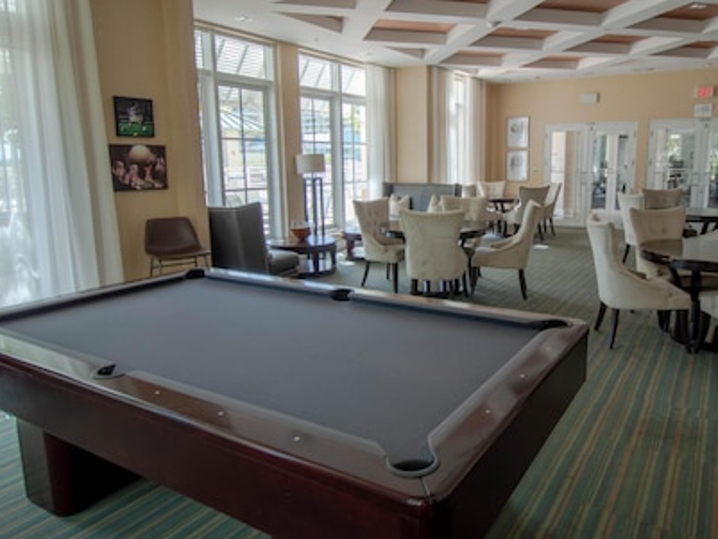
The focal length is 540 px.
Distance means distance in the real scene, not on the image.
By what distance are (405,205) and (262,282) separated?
5.69 m

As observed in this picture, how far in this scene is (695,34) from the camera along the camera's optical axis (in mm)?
6666

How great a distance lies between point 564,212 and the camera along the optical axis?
36.7ft

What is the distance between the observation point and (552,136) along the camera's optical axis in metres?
11.0

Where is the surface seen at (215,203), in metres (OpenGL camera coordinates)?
(-1.75, 0.84, -6.95)

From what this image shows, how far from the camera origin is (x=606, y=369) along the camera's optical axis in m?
3.64

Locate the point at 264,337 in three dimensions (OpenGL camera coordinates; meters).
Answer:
(-0.36, -0.26, -2.17)

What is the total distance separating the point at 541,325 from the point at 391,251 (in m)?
3.96

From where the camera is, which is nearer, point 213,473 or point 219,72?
point 213,473

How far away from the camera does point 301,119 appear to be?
313 inches

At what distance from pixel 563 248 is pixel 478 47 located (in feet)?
11.1

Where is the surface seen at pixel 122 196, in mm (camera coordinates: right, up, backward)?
(-2020, 650, -4915)

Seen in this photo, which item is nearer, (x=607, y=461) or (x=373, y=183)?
(x=607, y=461)

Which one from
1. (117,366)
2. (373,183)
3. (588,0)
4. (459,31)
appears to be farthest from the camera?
(373,183)

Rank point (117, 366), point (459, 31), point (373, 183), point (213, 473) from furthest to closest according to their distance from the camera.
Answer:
1. point (373, 183)
2. point (459, 31)
3. point (117, 366)
4. point (213, 473)

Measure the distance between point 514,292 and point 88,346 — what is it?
449cm

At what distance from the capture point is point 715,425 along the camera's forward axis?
284cm

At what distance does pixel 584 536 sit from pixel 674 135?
32.4 feet

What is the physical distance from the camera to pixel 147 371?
6.08 feet

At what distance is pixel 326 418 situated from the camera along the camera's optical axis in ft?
4.80

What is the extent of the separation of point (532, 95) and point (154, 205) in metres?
8.80

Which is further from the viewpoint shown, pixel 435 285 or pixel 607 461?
pixel 435 285

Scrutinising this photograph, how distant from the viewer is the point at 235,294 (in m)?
2.89
